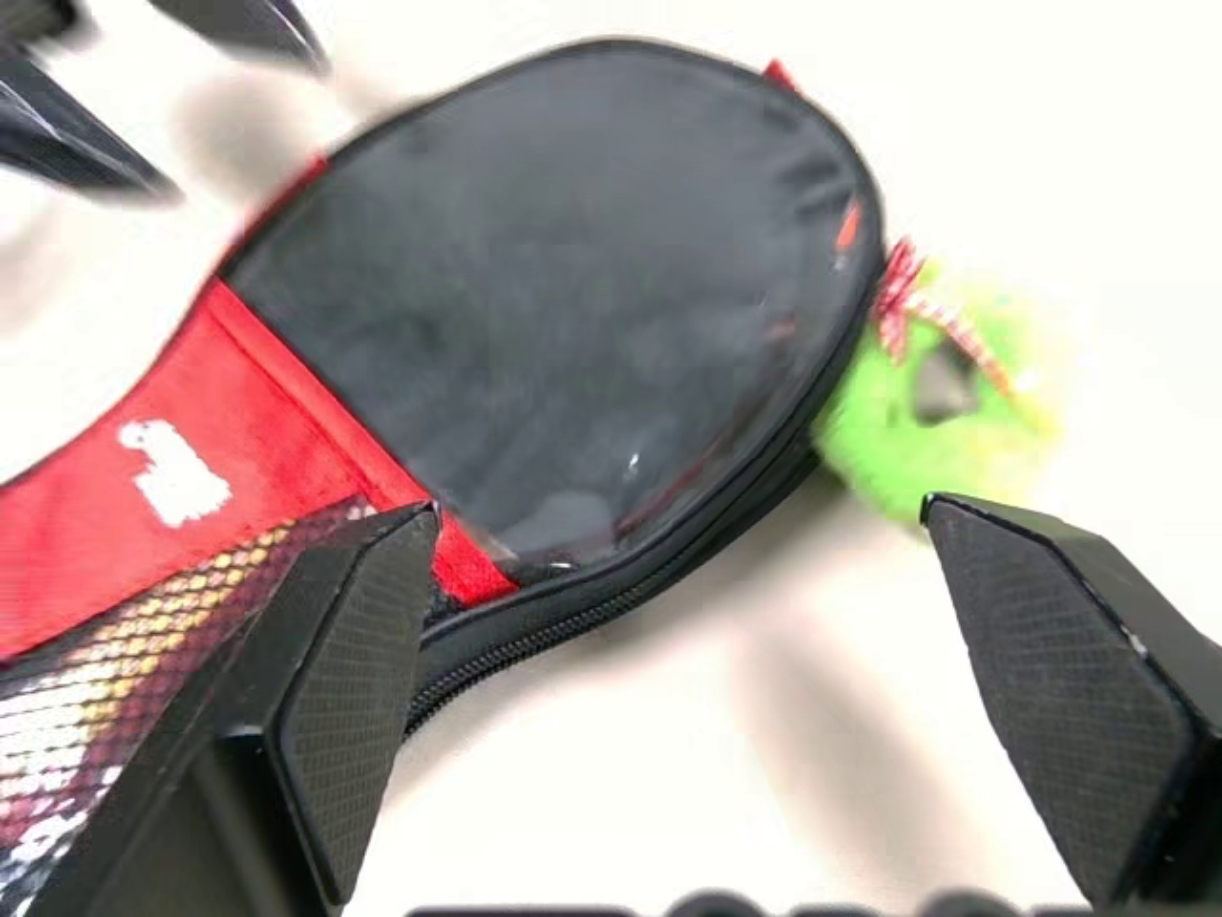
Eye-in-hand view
Measure the width of the black fabric at [566, 281] from the image. (Unit: inches) Round it.
around 6 inches

Find the distance between the green fuzzy charm and the camera. (Unit: inches) Round it.
around 6 inches

distance from camera to the black fabric at [566, 281]? (Unit: inches) Round it.
around 8 inches

